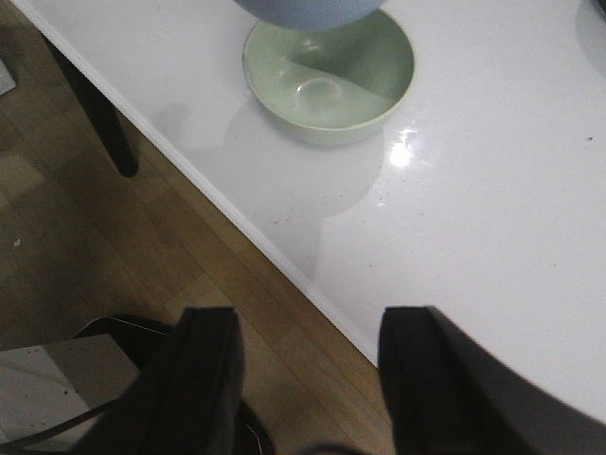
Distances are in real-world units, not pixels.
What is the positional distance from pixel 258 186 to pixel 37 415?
1.412 feet

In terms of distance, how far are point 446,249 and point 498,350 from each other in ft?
0.260

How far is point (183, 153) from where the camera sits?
15.40 inches

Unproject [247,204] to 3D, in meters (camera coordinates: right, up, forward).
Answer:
(-0.042, 0.010, 0.373)

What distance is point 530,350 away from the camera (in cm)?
33.0

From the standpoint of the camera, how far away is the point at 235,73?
425mm

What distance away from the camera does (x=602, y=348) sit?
0.332 metres

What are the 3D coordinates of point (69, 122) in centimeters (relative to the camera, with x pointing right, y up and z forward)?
(-65.1, 26.5, 132.8)

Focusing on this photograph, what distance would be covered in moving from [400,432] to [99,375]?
2.490ft

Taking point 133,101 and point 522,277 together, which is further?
point 133,101

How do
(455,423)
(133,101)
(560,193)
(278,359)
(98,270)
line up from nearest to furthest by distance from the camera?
(455,423) < (560,193) < (133,101) < (278,359) < (98,270)

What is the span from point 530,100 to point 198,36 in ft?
1.017

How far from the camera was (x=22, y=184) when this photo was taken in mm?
1251

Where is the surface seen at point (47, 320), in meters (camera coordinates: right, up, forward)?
(-0.592, -0.245, 1.105)

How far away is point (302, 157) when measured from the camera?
1.278ft

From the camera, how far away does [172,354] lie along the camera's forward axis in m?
0.092

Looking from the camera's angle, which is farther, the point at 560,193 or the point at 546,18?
the point at 546,18

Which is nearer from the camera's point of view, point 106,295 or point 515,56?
point 515,56

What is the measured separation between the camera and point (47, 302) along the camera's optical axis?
3.682ft

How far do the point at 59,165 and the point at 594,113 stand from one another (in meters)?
1.254

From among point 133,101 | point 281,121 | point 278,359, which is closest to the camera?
point 281,121

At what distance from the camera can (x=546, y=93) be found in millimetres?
424

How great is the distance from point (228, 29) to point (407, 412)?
0.427m
